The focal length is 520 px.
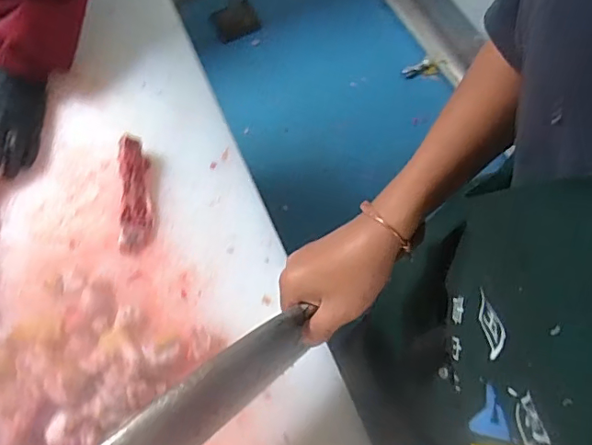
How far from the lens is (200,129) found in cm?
67.8

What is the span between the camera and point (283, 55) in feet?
5.810

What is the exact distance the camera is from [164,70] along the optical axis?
2.287ft

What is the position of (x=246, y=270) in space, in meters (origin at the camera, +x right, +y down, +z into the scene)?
(-0.057, 0.056, 0.609)

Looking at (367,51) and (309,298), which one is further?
(367,51)

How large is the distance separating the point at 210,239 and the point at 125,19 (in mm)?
341

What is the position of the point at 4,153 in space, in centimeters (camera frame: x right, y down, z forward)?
(-35.9, -8.5, 64.4)

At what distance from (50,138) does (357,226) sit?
44.2 cm

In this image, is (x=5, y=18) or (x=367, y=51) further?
(x=367, y=51)

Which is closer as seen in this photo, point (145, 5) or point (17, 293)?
point (17, 293)

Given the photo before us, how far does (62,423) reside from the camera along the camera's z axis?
1.752ft

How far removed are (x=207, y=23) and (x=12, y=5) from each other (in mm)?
1086

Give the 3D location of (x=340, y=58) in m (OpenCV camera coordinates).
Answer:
(0.155, -0.572, 1.825)

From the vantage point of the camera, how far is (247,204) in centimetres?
64.4

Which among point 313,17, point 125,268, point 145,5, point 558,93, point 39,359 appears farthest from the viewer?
point 313,17

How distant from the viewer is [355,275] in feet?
1.463

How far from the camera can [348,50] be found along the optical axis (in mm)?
1826

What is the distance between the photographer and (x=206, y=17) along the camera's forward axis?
64.73 inches

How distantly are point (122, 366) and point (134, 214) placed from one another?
0.174 m

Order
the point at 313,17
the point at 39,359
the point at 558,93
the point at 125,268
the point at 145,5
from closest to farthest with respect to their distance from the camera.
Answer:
1. the point at 558,93
2. the point at 39,359
3. the point at 125,268
4. the point at 145,5
5. the point at 313,17

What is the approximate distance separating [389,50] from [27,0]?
55.74 inches

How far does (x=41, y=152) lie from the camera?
0.667 metres

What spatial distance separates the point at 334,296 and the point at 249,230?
8.14 inches
